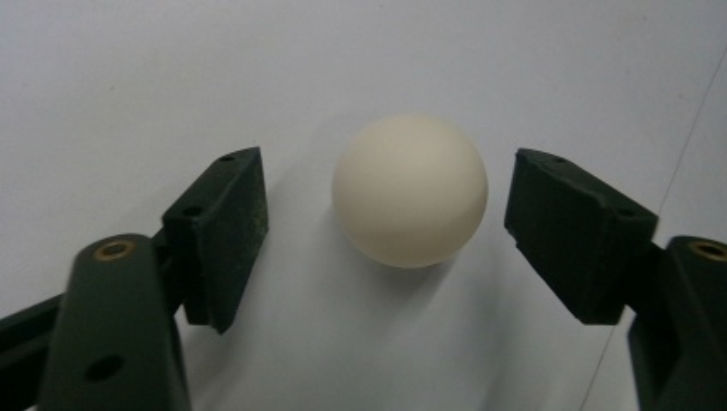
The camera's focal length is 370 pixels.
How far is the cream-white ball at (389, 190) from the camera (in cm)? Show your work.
True size ≈ 3.6 cm
Opposite edges: (333, 190), (487, 190)
Apparent size = 487 − 333 = 154 px
Distance = focal length × true size / apparent size = 370 × 3.6 / 154 = 8.6 cm
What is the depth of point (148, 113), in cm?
11.3
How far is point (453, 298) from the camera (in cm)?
11.0
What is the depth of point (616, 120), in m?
0.156
